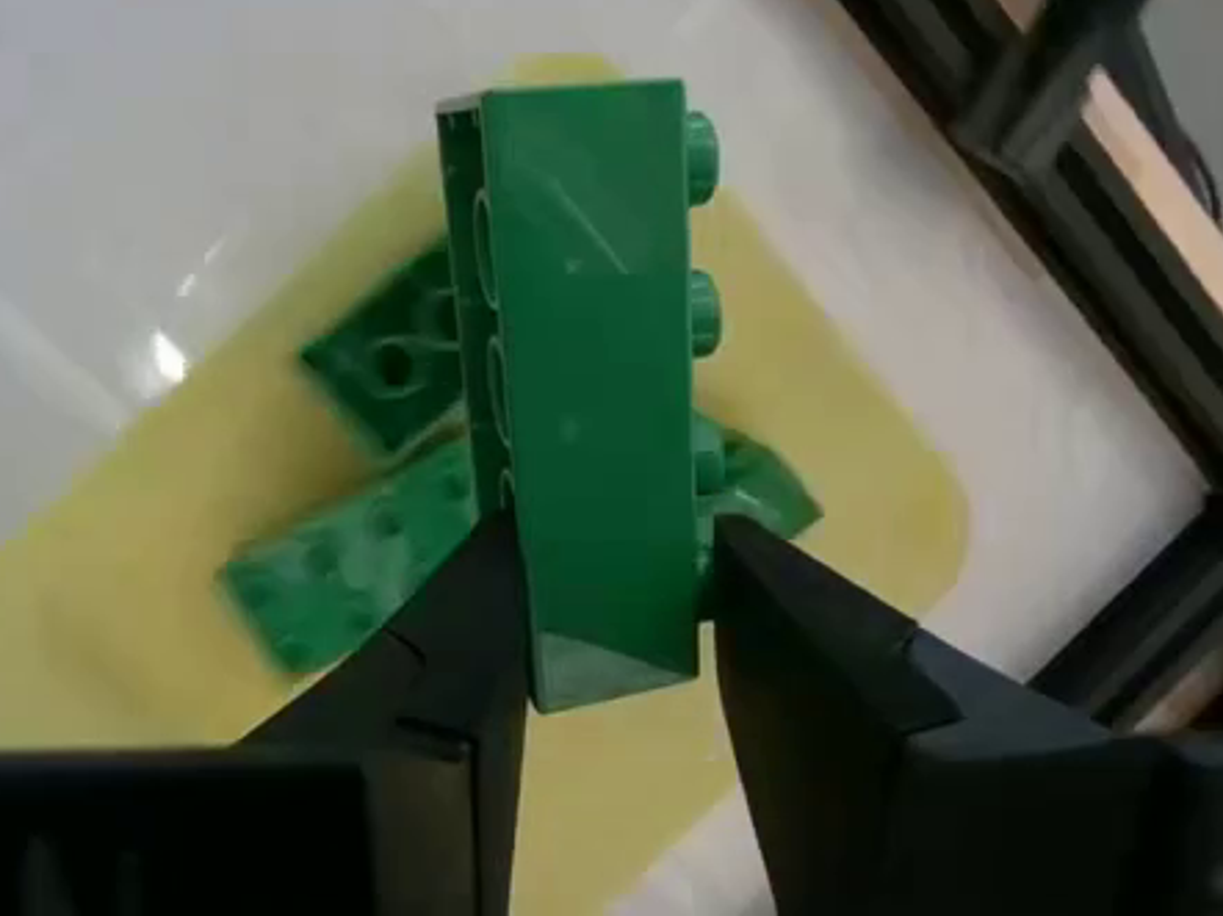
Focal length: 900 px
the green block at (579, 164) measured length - 2.4 inches
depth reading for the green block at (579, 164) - 3.3 inches
